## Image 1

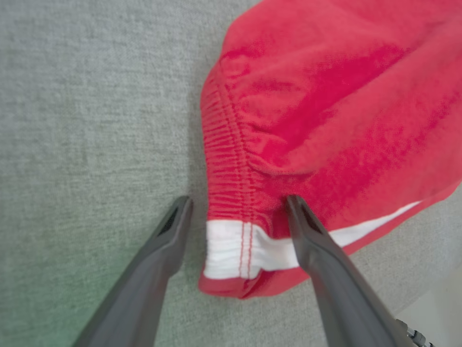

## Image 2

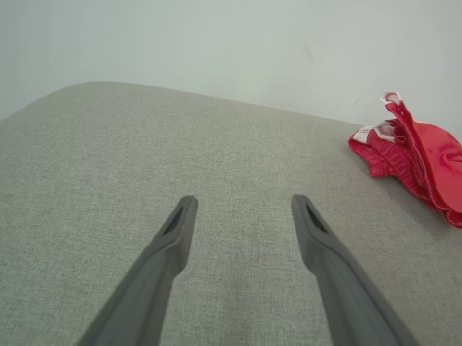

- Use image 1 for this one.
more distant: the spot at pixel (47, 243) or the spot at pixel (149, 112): the spot at pixel (149, 112)
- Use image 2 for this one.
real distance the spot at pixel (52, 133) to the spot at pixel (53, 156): 5.1 cm
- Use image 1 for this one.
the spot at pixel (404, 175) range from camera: 15.4 cm
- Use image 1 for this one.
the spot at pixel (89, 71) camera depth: 9.0 cm
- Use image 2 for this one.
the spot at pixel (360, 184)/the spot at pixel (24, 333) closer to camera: the spot at pixel (24, 333)
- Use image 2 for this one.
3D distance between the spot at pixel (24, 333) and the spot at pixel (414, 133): 33.6 cm
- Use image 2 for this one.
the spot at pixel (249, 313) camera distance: 15.1 cm
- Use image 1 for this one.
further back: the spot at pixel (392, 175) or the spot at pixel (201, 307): the spot at pixel (392, 175)
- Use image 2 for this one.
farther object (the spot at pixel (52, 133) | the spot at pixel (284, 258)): the spot at pixel (52, 133)
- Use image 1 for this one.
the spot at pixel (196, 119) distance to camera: 10.4 cm
